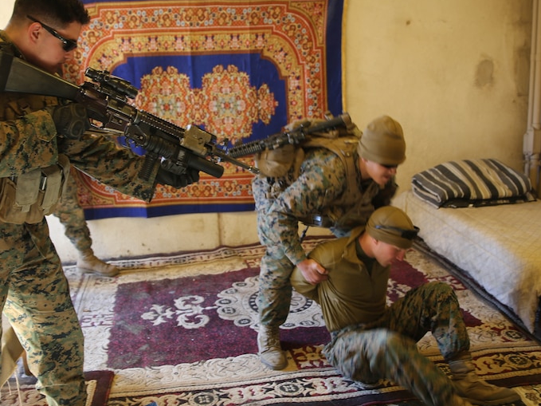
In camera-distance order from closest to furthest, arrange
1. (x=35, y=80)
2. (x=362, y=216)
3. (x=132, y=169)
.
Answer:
(x=35, y=80)
(x=132, y=169)
(x=362, y=216)

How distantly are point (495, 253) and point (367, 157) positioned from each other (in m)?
1.30

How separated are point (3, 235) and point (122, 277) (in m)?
1.99

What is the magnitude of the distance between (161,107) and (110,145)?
1917mm

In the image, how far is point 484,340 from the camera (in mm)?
2558

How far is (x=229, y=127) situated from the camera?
12.4 feet

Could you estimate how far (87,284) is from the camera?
134 inches

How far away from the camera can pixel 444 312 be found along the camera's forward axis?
79.8 inches

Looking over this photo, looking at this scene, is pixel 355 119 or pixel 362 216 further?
pixel 355 119

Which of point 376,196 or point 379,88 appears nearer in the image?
point 376,196

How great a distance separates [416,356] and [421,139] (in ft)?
8.55

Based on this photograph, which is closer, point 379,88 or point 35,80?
point 35,80

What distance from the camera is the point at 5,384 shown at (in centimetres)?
231

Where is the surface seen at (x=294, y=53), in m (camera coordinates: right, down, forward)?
(0.18, -1.13, 3.72)

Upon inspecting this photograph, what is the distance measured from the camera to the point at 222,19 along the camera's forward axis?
11.8ft

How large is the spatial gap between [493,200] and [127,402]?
282cm

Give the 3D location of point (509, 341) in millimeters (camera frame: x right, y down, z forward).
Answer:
(1224, 709, 2536)

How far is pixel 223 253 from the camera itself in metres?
3.85

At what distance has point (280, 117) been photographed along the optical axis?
12.5 feet

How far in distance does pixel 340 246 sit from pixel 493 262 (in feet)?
4.17

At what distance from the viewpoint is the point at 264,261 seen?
7.89 ft

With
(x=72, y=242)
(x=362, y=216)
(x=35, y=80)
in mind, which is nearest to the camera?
(x=35, y=80)

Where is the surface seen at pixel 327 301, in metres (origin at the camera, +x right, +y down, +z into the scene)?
(0.24, 0.42, 2.11)
